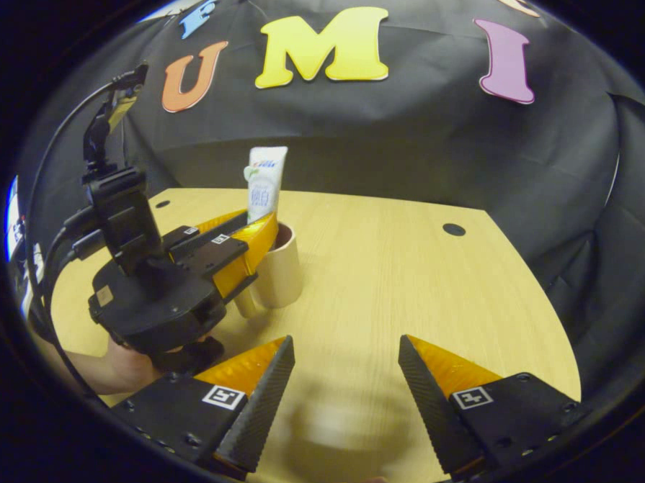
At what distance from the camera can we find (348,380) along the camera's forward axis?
7.53 inches

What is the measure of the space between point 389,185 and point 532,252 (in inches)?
22.10

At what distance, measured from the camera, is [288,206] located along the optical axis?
1.844ft

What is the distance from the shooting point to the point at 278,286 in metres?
0.268

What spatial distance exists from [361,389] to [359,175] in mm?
531

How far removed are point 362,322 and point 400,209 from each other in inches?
14.14

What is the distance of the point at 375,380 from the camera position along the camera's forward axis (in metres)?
0.188

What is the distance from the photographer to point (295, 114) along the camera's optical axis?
51.2cm

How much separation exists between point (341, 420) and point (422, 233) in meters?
0.383

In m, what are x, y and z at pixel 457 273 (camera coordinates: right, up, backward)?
(0.208, -0.053, -0.320)

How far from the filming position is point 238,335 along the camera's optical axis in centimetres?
24.7

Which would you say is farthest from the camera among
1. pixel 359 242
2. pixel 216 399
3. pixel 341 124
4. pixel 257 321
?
pixel 341 124

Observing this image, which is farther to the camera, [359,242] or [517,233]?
[517,233]

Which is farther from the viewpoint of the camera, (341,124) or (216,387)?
(341,124)

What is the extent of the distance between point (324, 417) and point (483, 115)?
27.29 inches

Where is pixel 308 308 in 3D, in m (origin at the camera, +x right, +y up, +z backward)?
(-0.019, -0.093, -0.282)

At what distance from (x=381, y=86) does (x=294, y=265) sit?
49.1 cm

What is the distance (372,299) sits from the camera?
290 millimetres

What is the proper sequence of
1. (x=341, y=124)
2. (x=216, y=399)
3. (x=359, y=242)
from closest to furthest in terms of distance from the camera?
1. (x=216, y=399)
2. (x=359, y=242)
3. (x=341, y=124)

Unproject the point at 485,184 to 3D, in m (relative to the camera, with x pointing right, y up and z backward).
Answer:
(0.418, 0.179, -0.498)

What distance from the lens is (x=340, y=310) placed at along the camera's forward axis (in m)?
0.276

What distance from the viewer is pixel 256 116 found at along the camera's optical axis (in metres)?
0.536

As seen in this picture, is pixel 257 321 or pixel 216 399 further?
pixel 257 321
